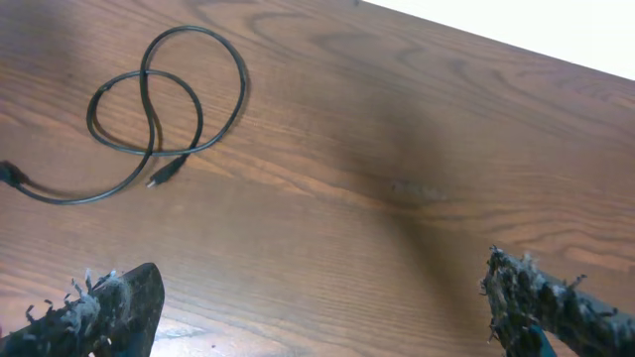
[request] Are the gripper fingertips closer than 600 mm to the small plug located at (x=169, y=170)?
[reply] yep
